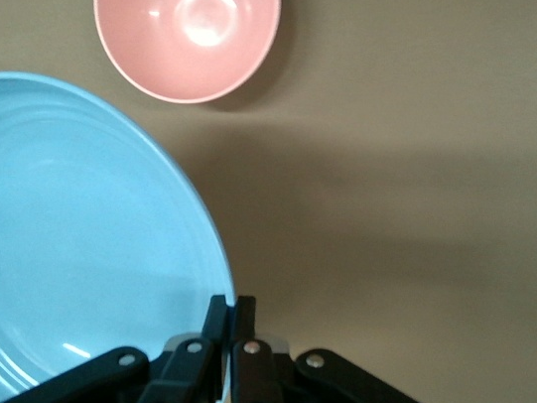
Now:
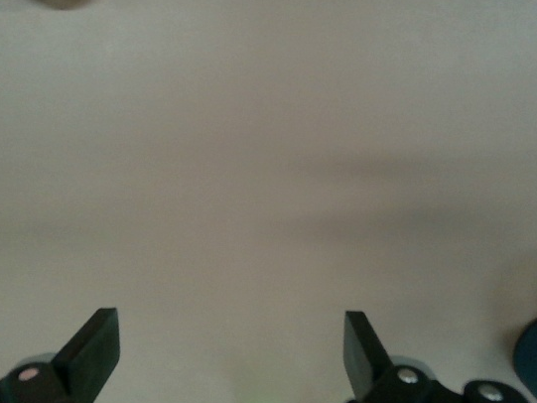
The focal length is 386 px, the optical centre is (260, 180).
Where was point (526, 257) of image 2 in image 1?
out of view
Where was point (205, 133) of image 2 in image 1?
[411, 299]
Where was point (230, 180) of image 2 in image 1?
[436, 366]
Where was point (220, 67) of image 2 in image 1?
[452, 211]
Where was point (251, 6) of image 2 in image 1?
[518, 126]
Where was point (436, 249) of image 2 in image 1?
out of view
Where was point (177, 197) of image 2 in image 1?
hidden
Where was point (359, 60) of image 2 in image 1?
out of view
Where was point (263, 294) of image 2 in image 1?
out of view
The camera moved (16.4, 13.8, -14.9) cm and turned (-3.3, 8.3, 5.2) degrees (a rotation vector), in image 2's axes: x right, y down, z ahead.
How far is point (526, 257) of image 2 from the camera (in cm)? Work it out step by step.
Same point in image 1: out of view, so can't triangulate
Depth by eye ≈ 57.1 cm
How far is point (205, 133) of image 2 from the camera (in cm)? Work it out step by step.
Same point in image 1: (411, 299)
Lens distortion: small
Without the rotation = (411, 299) rotated by (3.3, -8.3, -5.2) degrees = (356, 259)
Parallax in x = 356 - 205 = 151 px
Pixels from centre = 356 - 260 = 96 px
Depth = (focal length · move right - pixels from centre · move ahead) / parallax = (386 · 16.4 - 96 · (-14.9)) / 151 = (6330.4 - (-1430.4)) / 151 = 7760.8 / 151 = 51.4 cm
